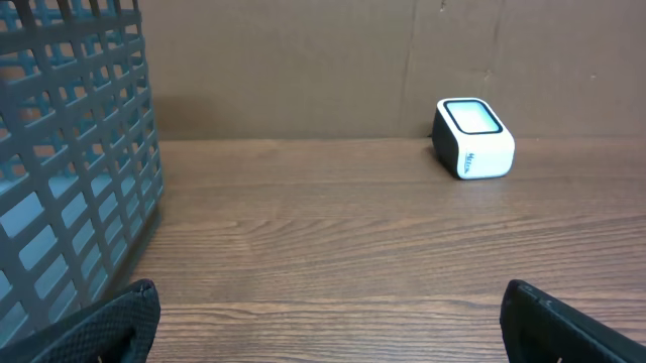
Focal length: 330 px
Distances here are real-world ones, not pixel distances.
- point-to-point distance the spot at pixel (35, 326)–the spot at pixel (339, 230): 10.7 inches
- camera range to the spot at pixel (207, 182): 18.9 inches
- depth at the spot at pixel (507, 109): 23.7 inches
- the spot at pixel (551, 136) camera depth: 24.9 inches
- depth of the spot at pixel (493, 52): 21.8 inches
